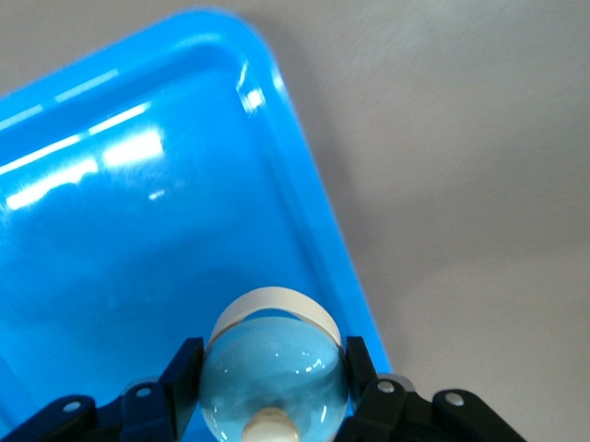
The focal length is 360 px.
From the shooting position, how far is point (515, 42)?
0.627ft

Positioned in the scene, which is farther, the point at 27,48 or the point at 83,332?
the point at 83,332

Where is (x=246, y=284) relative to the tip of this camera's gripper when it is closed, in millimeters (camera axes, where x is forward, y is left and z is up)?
(71, 22, 19)

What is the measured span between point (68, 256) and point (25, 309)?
0.189ft

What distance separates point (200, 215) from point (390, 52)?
0.14 meters

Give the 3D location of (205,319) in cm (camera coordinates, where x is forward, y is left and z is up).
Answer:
(24.5, 6.3, -6.7)

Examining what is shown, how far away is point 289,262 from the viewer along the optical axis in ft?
0.75

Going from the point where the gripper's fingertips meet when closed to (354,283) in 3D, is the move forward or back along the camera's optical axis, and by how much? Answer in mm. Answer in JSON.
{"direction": "forward", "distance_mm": 39}

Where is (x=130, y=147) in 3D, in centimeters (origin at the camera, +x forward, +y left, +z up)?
(21.0, 9.9, 4.4)

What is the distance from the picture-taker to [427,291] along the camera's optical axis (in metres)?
0.24

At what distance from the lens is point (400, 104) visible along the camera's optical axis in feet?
0.67

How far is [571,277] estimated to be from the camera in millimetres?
233

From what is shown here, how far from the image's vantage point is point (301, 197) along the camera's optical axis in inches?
7.39

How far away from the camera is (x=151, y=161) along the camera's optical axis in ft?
0.70

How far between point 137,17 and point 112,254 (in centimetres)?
14.4

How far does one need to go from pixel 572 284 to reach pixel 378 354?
0.459ft

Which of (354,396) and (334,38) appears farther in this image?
(334,38)

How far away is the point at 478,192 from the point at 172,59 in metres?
0.19

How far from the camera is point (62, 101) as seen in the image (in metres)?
0.18

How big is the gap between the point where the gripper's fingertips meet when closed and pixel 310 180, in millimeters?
86

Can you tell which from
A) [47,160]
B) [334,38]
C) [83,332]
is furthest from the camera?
[83,332]

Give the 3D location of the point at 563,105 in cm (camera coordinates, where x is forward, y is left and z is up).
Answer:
(20.0, -15.1, 6.6)

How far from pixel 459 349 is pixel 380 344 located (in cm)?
7.7

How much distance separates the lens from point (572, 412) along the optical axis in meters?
0.27

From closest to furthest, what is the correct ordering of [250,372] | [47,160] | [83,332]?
[250,372] < [47,160] < [83,332]

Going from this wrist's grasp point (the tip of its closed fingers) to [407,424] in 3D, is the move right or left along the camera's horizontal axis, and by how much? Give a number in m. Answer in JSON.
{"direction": "right", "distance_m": 0.043}

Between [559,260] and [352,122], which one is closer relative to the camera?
[352,122]
